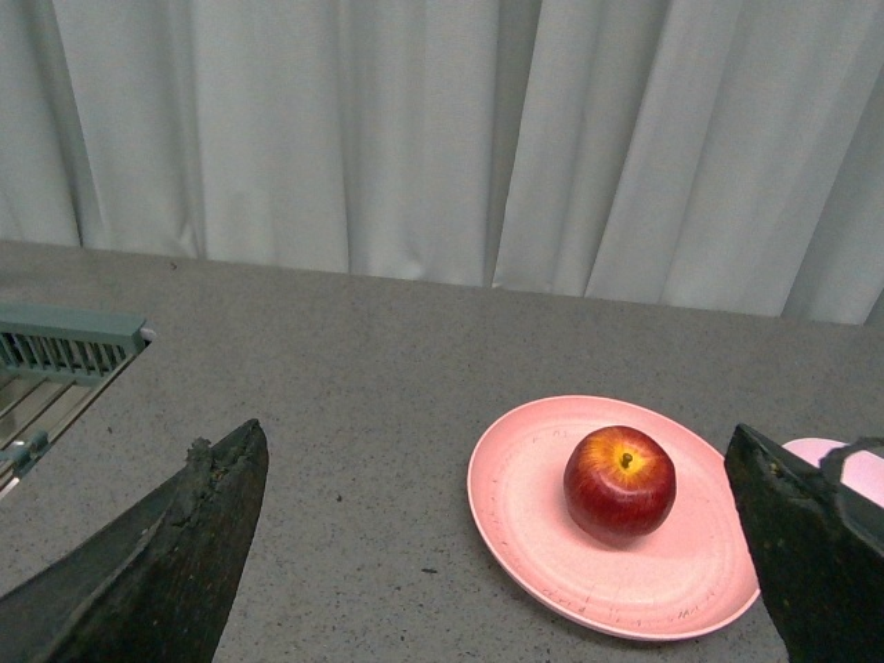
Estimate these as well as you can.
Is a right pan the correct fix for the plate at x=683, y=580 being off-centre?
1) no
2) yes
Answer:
2)
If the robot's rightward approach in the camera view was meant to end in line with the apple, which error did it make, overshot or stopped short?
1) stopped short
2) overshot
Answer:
1)
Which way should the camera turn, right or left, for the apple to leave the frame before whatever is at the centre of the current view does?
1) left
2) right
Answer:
1)
